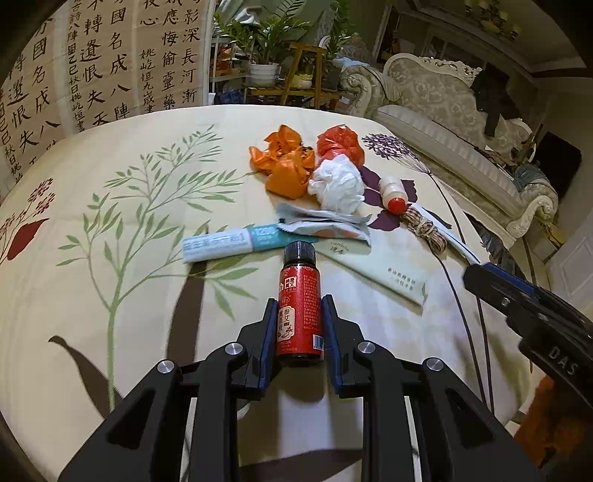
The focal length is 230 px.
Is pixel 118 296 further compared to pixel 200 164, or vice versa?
pixel 200 164

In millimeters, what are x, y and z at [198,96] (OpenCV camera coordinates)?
(-450, -680, 775)

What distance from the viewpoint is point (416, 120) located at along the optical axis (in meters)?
1.212

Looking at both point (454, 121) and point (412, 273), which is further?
point (454, 121)

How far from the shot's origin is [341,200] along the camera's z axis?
0.161 m

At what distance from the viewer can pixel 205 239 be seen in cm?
13.9

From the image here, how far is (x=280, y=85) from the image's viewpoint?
98.4cm

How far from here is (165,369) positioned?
0.061m

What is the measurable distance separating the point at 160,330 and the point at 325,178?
154 millimetres

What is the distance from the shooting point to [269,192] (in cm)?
19.5

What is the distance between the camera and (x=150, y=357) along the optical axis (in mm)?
94

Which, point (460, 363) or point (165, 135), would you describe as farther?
point (165, 135)

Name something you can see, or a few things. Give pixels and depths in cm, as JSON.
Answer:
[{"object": "ornate sofa", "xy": [437, 96], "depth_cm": 137.3}, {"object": "pale green paper sleeve", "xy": [386, 276], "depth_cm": 14.9}, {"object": "small red-labelled bottle", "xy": [300, 307], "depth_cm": 10.8}, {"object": "red plastic bag", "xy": [341, 144], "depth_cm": 21.5}, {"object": "torn foil sachet", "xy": [326, 224], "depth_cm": 15.8}, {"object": "white crumpled wad", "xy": [339, 184], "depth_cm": 15.9}]

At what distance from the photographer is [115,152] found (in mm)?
212

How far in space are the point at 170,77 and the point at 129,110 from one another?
8.22 inches

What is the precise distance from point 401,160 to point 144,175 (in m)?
0.333

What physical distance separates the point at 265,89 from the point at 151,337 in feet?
3.959

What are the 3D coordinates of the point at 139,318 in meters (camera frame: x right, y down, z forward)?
(-0.095, 0.041, 0.106)
